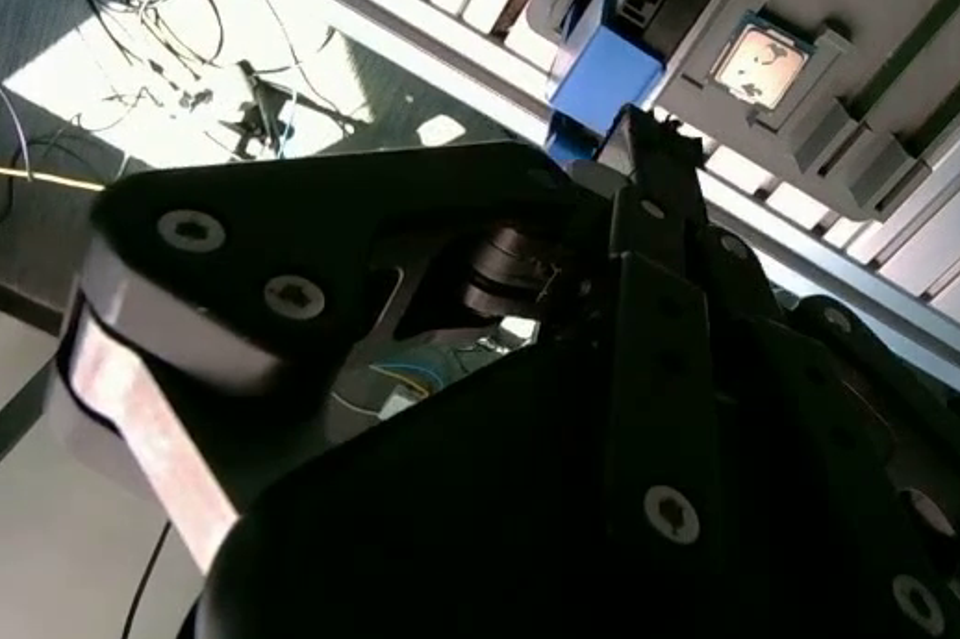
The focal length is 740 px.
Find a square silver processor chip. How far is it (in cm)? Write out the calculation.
Location: (762, 62)
Edges: (739, 97), (781, 34)
Apparent size = √((781 − 739)² + (97 − 34)²) = 76 px
True size ≈ 3.3 cm
Distance from the camera = focal length × true size ÷ apparent size = 740 × 3.3 ÷ 76 = 32.1 cm
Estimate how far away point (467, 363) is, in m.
1.49
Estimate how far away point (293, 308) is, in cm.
7.3
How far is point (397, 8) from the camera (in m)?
0.35
